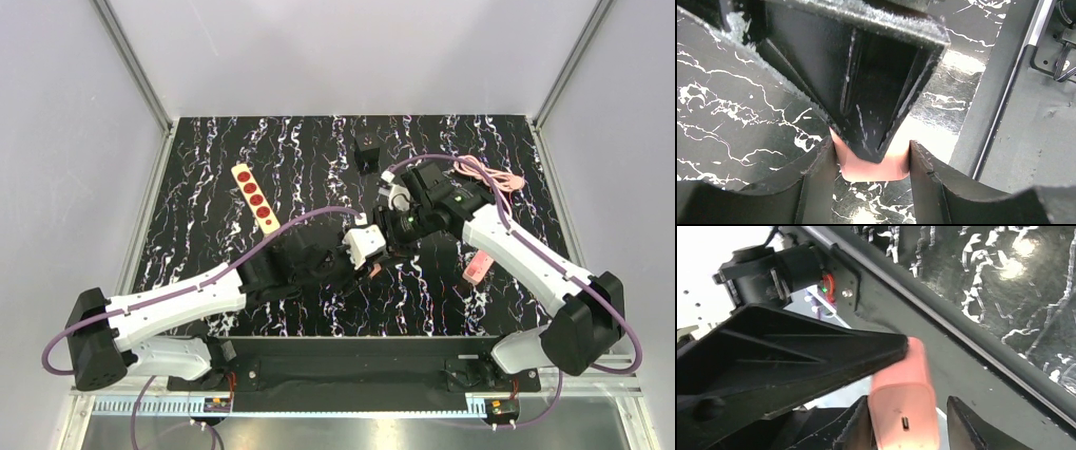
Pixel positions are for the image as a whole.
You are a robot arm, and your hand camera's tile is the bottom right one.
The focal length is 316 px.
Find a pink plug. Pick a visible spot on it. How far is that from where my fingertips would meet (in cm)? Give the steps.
Where the fingertips would meet: pixel (909, 401), depth ≈ 14.9 cm
Pink plug: pixel (904, 409), depth ≈ 12.9 cm
Ahead = object depth - fingertip depth = 12.9 - 14.9 = -2.0 cm
Right of the fingertips ≈ -0.2 cm
Down from the fingertips ≈ 0.1 cm
Total distance = √(ahead² + right² + down²) = √((-2.0)² + (-0.2)² + 0.1²) = 2.0 cm
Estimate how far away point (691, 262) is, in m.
0.657
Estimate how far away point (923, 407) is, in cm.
12.8
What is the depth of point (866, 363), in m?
0.129
